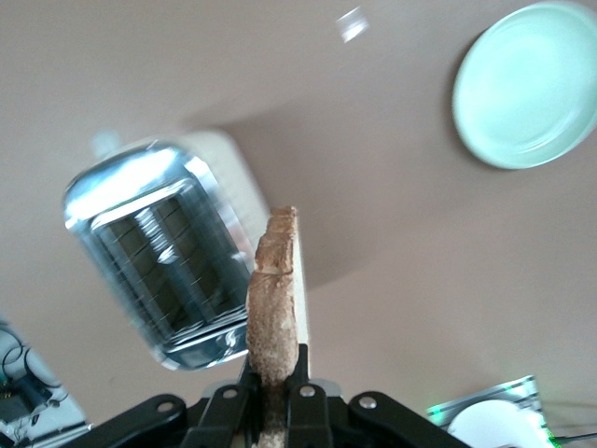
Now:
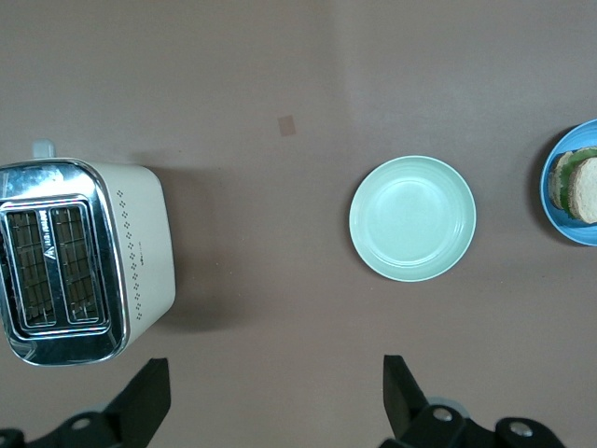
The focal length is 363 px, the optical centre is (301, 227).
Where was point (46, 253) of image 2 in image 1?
[163, 255]
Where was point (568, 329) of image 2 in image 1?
out of view
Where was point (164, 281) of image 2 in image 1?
hidden
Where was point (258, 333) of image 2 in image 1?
[380, 269]
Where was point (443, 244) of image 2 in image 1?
[572, 108]
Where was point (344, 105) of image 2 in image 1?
out of view
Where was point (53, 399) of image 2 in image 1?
[194, 388]
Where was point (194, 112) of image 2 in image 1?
[239, 44]
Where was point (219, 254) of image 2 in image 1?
[316, 200]
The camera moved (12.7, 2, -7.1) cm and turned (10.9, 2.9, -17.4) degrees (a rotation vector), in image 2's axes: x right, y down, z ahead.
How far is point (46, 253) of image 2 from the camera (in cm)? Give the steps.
Same point in image 1: (163, 255)
Lens distortion: small
Without the rotation = (163, 255) rotated by (-10.9, -2.9, 17.4) degrees = (126, 279)
Parallax in x = 126 - 46 = 80 px
Pixels from centre = 126 - 301 = -175 px
Depth = (focal length · move right - pixels from centre · move ahead) / parallax = (363 · 12.7 - (-175) · (-7.1)) / 80 = (4610.1 - 1242.5) / 80 = 3367.6 / 80 = 42.1 cm
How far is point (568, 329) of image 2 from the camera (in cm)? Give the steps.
Same point in image 1: out of view, so can't triangulate
Depth ≈ 60.7 cm
